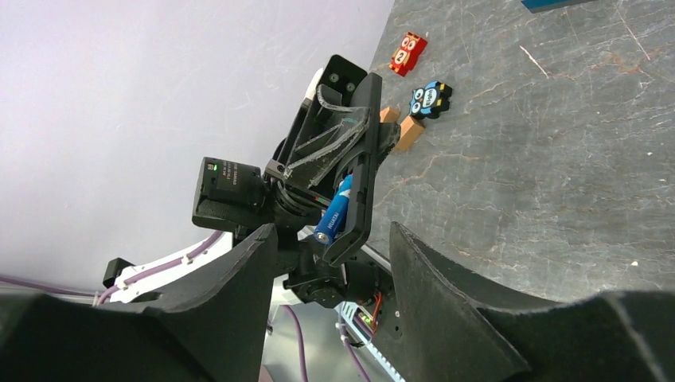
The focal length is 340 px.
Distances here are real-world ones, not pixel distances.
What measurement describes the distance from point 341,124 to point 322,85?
0.274ft

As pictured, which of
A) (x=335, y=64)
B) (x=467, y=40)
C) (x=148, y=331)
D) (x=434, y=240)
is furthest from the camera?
(x=467, y=40)

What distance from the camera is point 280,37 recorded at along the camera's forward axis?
673 mm

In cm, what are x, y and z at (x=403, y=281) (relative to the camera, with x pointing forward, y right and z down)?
(11.5, 2.3, 3.0)

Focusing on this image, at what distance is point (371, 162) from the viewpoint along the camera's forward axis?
0.19 meters

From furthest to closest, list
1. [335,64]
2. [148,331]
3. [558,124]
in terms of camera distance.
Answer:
[558,124]
[335,64]
[148,331]

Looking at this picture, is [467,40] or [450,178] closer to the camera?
[450,178]

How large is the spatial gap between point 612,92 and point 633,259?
16.2 centimetres

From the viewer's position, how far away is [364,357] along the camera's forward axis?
514 mm

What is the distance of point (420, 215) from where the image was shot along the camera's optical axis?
1.635 feet

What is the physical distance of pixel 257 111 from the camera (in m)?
0.69

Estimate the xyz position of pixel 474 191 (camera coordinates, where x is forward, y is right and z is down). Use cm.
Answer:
(43.3, 17.5, 0.0)

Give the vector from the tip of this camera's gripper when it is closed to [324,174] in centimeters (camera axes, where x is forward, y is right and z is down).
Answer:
(8.3, -0.6, -2.9)

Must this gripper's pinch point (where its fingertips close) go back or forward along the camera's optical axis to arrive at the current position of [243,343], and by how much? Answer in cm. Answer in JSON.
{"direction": "back", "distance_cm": 5.8}

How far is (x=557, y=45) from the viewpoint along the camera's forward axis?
392mm

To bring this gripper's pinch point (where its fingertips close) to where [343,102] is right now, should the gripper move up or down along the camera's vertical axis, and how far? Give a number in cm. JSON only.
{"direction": "up", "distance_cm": 10.3}

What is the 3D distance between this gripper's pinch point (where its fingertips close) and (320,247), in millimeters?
311

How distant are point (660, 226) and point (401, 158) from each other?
0.34 metres

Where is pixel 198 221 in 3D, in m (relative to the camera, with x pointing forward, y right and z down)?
(0.330, -0.132, 0.029)

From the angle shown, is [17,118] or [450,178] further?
[17,118]

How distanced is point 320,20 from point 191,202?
0.45m

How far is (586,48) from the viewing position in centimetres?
36.4

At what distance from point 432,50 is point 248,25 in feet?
1.12

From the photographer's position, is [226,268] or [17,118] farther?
[17,118]

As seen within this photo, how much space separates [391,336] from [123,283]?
0.35 meters

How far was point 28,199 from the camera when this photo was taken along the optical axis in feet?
1.87

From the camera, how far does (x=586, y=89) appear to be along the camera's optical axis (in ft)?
1.16
